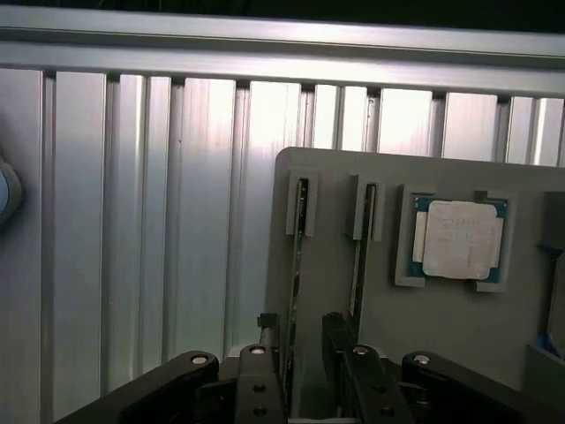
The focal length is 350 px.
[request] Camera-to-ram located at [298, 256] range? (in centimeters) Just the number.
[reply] 19.2
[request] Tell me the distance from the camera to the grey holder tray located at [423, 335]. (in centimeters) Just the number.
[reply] 20.3
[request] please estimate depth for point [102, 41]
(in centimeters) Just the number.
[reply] 20.1
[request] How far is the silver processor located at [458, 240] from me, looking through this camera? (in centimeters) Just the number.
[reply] 18.6
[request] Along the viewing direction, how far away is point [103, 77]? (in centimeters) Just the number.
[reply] 20.3
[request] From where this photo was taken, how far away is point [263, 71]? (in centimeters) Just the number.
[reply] 20.2
